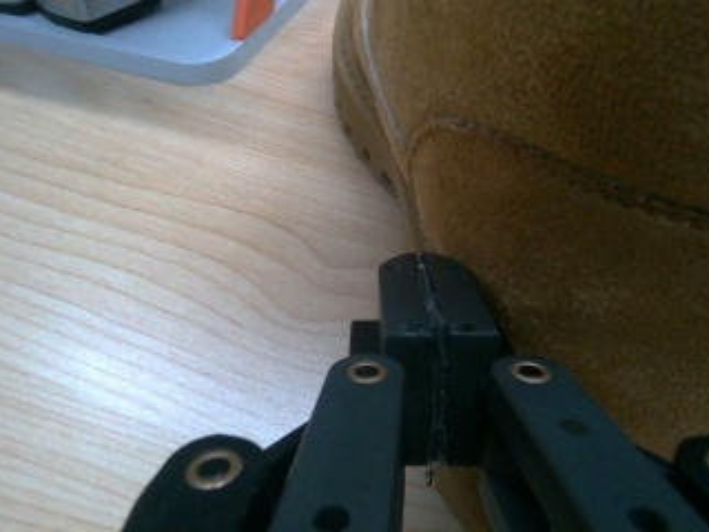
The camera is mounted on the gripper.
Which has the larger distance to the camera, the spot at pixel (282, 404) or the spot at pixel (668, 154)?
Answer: the spot at pixel (282, 404)
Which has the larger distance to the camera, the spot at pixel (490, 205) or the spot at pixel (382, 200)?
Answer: the spot at pixel (382, 200)
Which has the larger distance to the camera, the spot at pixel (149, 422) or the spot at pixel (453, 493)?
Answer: the spot at pixel (149, 422)
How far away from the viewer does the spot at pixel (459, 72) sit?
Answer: 9.3 cm
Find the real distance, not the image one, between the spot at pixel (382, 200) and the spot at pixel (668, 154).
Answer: 13.9 cm
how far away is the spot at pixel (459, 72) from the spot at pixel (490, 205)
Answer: 2.7 cm
